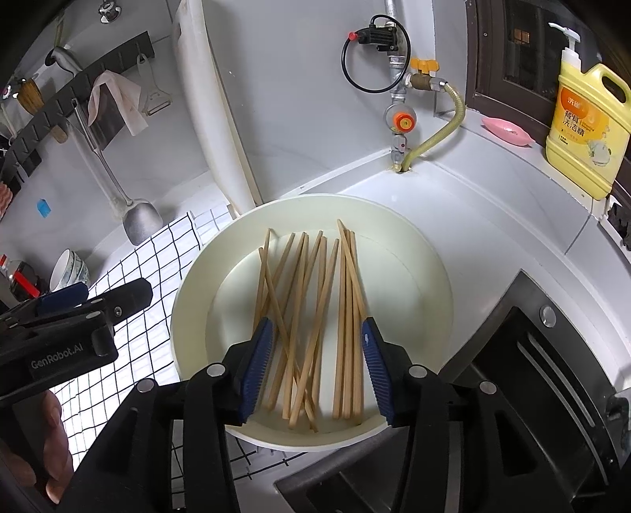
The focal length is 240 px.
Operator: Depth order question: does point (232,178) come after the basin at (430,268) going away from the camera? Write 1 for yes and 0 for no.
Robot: 1
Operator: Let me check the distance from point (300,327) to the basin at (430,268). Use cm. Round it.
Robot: That's roughly 15 cm.
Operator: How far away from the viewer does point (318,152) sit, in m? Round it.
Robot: 0.37 m.
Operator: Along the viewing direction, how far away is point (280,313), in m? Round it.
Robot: Looks like 0.27 m.
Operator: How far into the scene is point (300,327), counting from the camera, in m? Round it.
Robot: The camera is 0.26 m from point (300,327).
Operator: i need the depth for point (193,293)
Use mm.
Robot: Point (193,293) sits about 266 mm away.
